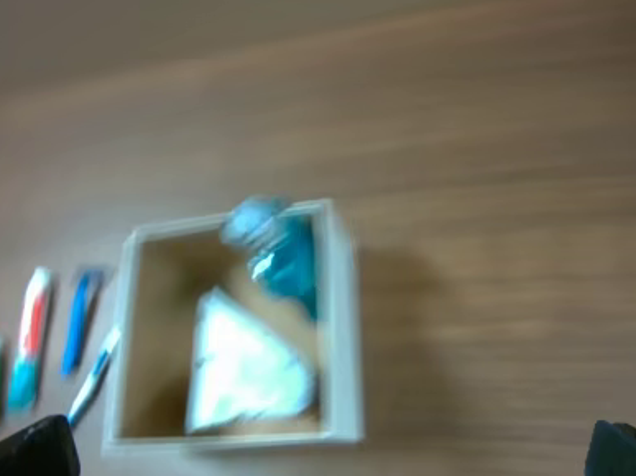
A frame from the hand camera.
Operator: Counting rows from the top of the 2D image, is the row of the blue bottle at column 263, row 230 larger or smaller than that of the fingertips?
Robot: Smaller.
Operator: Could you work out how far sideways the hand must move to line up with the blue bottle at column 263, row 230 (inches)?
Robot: Left 2.3 inches.
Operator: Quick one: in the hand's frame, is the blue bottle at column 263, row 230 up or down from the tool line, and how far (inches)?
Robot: Down 2.8 inches.
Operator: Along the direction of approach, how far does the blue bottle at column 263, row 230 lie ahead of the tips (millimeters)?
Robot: About 268 millimeters.
